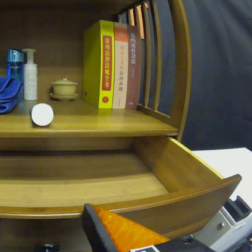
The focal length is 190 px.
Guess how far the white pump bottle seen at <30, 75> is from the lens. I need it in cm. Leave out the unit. 49.6
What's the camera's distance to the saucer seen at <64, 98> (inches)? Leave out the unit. 21.0
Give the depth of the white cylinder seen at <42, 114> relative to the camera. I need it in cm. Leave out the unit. 28.4
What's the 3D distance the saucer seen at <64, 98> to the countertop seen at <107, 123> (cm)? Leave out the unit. 23.8
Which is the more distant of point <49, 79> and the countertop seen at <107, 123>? point <49, 79>
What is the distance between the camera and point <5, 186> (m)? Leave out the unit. 0.278
